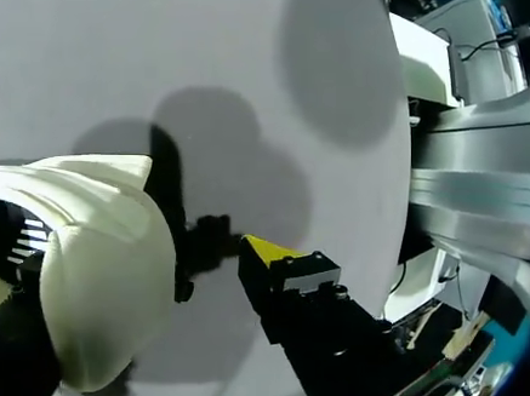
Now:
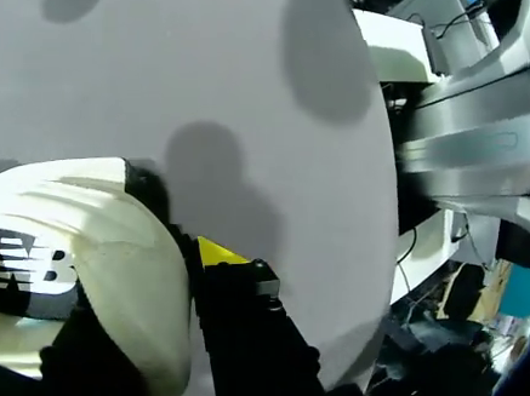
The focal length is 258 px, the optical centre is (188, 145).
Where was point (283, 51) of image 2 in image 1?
[281, 30]
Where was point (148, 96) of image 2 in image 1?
[80, 71]
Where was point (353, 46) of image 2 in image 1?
[378, 42]
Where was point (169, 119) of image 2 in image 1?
[100, 105]
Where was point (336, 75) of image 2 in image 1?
[351, 75]
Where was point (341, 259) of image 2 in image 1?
hidden
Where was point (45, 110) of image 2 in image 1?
out of view
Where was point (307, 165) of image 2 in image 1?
[288, 194]
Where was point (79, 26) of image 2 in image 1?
out of view
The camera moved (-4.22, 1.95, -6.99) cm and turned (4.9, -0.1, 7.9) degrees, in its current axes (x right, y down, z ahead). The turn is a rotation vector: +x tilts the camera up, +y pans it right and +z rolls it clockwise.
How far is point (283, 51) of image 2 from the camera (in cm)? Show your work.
Same point in image 1: (281, 30)
Lens distortion: too large to triangulate
Depth: about 24.9 cm
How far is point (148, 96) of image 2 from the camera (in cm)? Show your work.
Same point in image 1: (80, 71)
Lens distortion: too large to triangulate
Depth: about 23.5 cm
